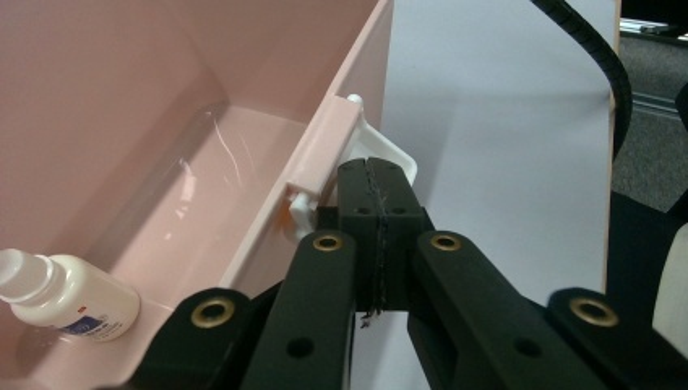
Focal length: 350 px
Between the small white bottle at (73,306) and point (434,298), the lens is nearest to point (434,298).
The Euclidean distance from the small white bottle at (73,306) to the white latch at (382,150) measures 15cm.
Seen from the camera, point (185,286) lies further off than point (25,60) by about 4cm.
The depth gap between the white latch at (382,150) and the farther point (145,202) is 13cm.
